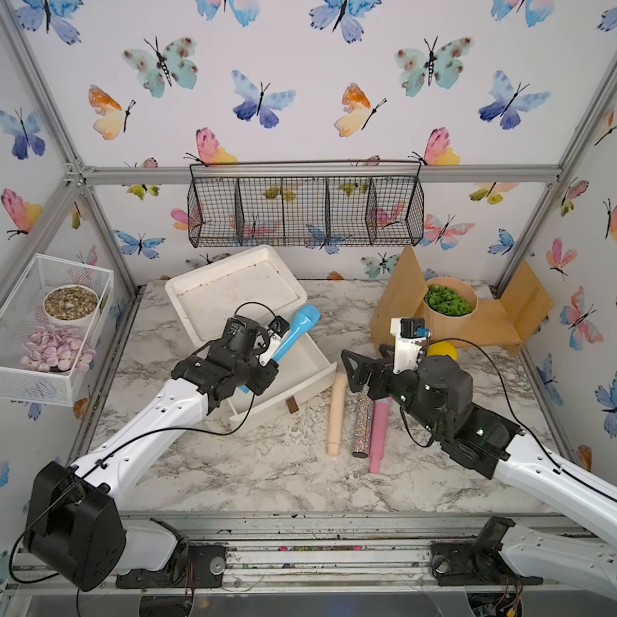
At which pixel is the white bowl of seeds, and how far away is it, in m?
(66, 304), 0.735 m
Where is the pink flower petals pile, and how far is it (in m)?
(51, 348), 0.637 m
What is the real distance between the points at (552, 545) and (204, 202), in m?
0.978
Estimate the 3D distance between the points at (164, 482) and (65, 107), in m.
0.853
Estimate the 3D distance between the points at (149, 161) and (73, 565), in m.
0.866
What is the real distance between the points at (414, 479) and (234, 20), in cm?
100.7
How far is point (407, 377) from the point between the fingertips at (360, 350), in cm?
12.2
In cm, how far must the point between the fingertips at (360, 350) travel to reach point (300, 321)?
15.8
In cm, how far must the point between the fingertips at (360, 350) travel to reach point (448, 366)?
20.7
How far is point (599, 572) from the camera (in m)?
0.496
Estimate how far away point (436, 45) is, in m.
0.774
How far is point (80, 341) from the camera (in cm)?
66.9
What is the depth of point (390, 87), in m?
0.835
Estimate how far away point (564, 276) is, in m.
0.976
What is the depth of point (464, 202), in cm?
104.4
